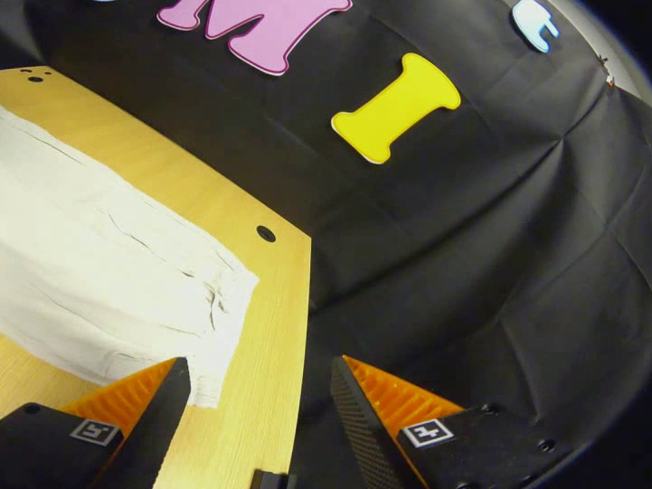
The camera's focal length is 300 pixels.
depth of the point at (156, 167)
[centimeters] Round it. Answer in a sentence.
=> From where the picture was taken, the point at (156, 167) is about 51 centimeters away.
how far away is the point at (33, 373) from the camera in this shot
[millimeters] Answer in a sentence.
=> The point at (33, 373) lies at roughly 133 millimeters from the camera.
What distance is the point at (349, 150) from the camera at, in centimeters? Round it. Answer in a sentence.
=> From the lens, the point at (349, 150) is about 63 centimeters away.
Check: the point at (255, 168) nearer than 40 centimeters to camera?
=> nope
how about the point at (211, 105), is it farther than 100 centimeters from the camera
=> nope
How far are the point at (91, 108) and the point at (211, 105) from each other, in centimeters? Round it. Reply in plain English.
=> Straight-line distance, the point at (91, 108) to the point at (211, 105): 32 centimeters.
